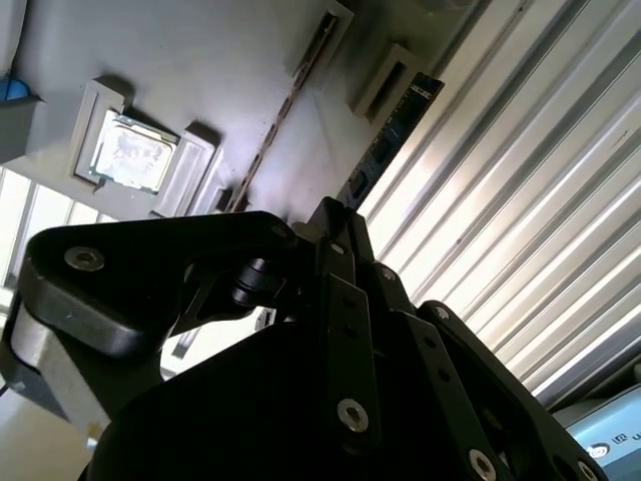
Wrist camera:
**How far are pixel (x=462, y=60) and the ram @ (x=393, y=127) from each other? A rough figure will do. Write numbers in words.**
eight centimetres

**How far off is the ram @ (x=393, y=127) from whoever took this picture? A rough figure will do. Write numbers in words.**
fifteen centimetres

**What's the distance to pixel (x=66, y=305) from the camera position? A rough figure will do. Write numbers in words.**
seven centimetres

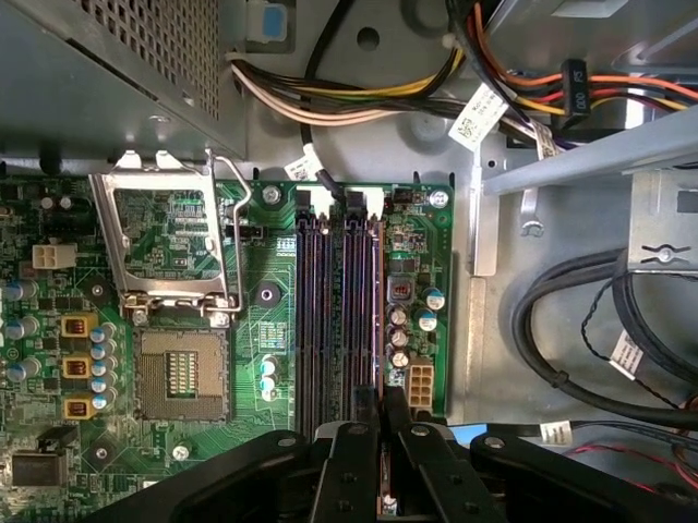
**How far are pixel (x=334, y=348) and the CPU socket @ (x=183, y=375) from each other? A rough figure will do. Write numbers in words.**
seven centimetres

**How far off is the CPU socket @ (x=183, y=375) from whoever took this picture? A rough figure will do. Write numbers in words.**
nineteen centimetres

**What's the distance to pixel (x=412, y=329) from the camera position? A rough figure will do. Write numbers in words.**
nineteen centimetres

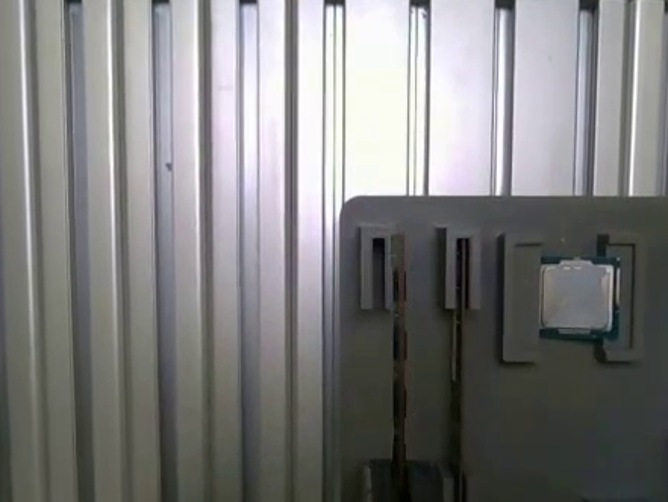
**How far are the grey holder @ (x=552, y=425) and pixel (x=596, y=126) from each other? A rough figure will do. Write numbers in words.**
fourteen centimetres

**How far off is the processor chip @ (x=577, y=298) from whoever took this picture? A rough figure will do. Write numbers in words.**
twenty-six centimetres

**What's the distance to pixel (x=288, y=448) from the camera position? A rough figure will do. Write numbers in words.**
twenty-eight centimetres

